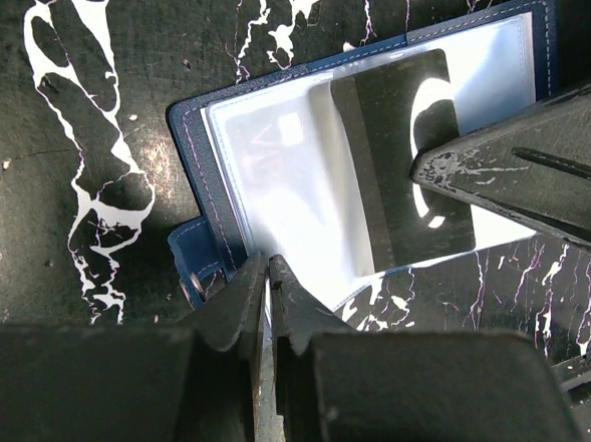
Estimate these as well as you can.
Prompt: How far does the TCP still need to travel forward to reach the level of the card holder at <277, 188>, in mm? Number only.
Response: 22

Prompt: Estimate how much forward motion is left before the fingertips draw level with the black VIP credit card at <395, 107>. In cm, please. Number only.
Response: 5.0

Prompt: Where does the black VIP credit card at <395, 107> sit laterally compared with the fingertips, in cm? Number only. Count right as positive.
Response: 5.1

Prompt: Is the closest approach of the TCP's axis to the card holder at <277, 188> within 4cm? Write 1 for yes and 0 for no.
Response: 1

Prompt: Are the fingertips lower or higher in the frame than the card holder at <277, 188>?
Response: lower

